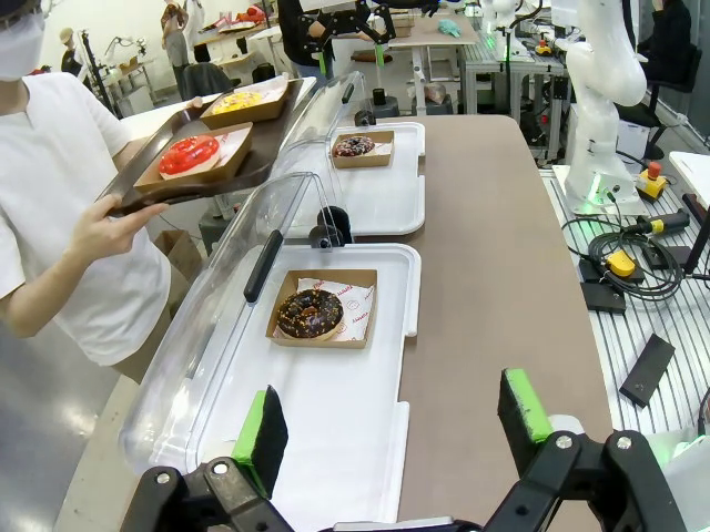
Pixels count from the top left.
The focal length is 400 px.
Operator: The point at (301,504) or the point at (146,407): which one is farther away from the camera?
Robot: point at (301,504)
Operator: Of the point at (667,396) and the point at (81,68), which one is farther from the camera?
Robot: point at (81,68)
Operator: Give me the range from the camera to the point at (660,132). Answer in metres. Digits only.
Robot: 1.77
Operator: From the camera, how far is the point at (87,460), in metres? Digits only.
Robot: 1.33
